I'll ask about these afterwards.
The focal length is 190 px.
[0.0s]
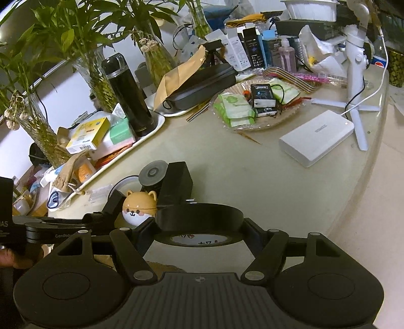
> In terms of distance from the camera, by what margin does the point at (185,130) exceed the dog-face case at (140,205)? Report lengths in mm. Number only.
194
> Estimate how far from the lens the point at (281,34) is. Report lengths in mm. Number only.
494
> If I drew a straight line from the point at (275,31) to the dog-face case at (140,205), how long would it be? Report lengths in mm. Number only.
677
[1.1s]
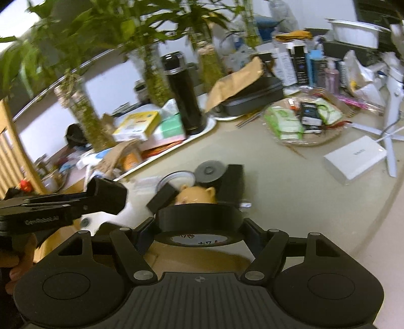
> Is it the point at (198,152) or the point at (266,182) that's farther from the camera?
point at (198,152)
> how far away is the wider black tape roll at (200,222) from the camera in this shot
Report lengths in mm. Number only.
108
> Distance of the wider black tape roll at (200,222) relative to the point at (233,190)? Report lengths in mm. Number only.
177
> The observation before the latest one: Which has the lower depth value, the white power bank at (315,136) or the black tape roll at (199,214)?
black tape roll
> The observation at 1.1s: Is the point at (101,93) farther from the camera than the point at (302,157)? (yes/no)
yes
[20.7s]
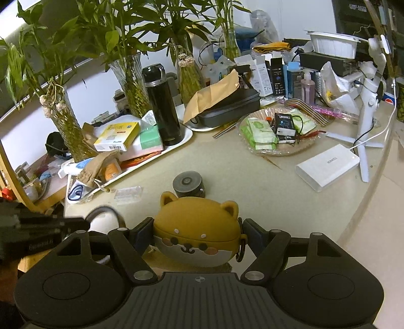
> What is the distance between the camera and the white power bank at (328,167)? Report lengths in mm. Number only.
326
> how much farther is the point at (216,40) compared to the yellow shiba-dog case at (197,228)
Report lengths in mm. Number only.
883
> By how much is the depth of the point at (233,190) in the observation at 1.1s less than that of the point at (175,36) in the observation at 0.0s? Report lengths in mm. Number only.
664
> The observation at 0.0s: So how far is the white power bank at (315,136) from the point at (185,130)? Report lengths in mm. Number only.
302
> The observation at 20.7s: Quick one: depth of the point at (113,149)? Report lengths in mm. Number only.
473
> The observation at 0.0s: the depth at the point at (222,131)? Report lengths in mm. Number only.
410
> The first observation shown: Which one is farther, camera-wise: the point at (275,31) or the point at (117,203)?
point at (275,31)
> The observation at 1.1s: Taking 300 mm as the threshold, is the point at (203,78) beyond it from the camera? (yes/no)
yes
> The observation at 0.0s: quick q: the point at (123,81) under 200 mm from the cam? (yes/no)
no
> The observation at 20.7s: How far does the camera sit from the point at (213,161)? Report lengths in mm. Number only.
464
